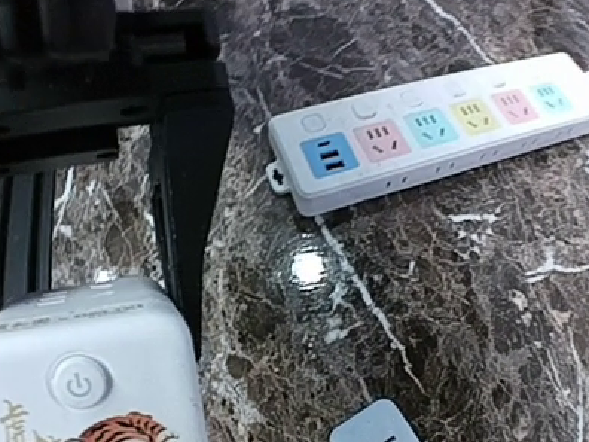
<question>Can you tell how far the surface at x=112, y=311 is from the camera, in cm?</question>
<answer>11.5 centimetres</answer>
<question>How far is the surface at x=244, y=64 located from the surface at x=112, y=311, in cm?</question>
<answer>37.3 centimetres</answer>
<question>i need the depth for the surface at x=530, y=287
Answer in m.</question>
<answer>0.343 metres</answer>
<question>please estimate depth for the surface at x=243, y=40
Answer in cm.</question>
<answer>46.8 centimetres</answer>
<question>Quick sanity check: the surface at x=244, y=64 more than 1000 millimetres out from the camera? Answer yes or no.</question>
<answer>no</answer>
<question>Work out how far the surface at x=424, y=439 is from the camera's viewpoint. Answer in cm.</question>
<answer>29.1 centimetres</answer>
